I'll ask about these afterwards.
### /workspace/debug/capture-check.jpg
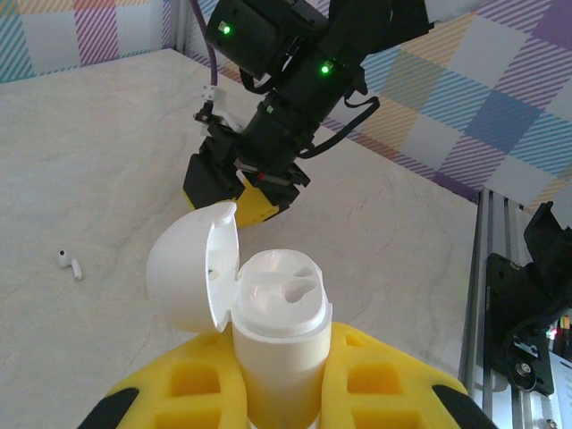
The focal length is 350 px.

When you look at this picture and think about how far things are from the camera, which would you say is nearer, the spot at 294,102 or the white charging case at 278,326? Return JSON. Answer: {"result": "white charging case at 278,326"}
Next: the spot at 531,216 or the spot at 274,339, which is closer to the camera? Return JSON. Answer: {"result": "spot at 274,339"}
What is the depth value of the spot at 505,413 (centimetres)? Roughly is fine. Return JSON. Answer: {"result_cm": 34}
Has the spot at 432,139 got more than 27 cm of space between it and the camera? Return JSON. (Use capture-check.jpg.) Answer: {"result": true}
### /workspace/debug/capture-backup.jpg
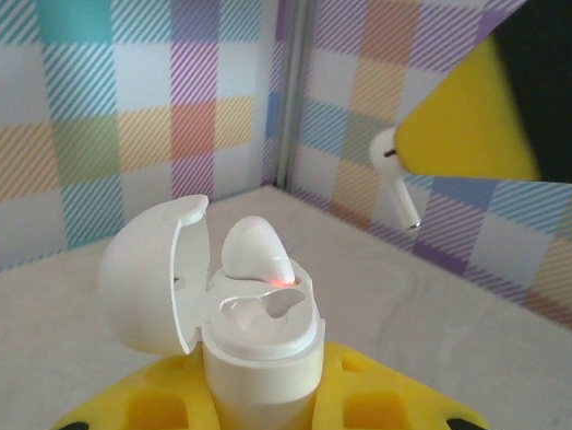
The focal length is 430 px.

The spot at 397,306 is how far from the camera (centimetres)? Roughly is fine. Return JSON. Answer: {"result_cm": 54}
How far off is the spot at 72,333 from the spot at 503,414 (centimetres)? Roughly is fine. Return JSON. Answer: {"result_cm": 43}
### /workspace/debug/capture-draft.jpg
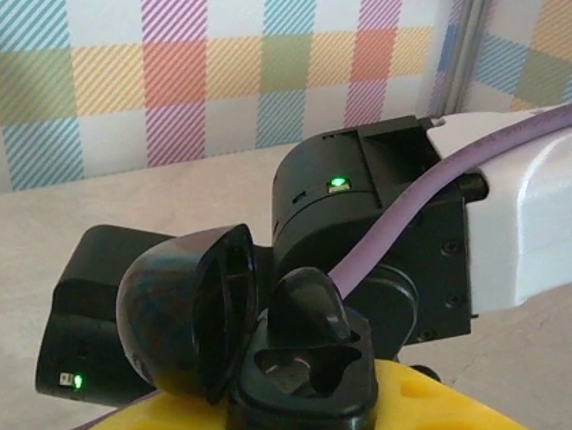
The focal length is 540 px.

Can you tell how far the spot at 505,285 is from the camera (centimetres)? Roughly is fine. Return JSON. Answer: {"result_cm": 17}
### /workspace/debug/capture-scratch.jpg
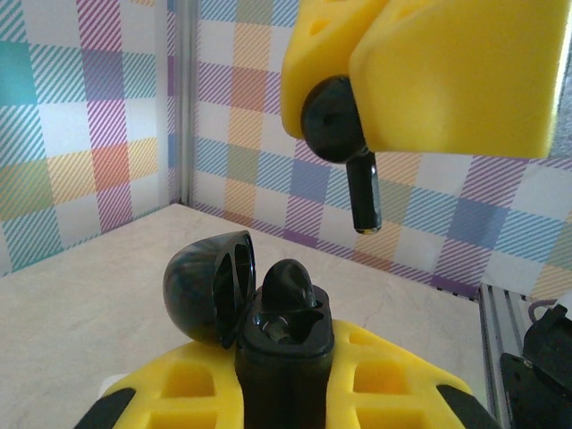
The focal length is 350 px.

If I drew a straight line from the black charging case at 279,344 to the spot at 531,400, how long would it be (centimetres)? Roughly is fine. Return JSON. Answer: {"result_cm": 49}
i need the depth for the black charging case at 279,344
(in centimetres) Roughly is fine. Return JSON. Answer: {"result_cm": 7}
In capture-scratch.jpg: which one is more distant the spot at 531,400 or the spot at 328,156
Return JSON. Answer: {"result": "spot at 531,400"}
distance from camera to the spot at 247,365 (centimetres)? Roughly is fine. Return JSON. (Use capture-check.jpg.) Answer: {"result_cm": 7}
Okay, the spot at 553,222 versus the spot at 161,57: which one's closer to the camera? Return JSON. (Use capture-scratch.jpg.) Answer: {"result": "spot at 553,222"}
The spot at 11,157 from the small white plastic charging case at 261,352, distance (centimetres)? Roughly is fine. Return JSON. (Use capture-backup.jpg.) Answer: {"result_cm": 53}
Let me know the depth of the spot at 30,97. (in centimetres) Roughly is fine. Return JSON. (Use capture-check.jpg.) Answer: {"result_cm": 50}
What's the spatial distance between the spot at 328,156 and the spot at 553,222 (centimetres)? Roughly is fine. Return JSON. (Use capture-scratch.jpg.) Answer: {"result_cm": 74}
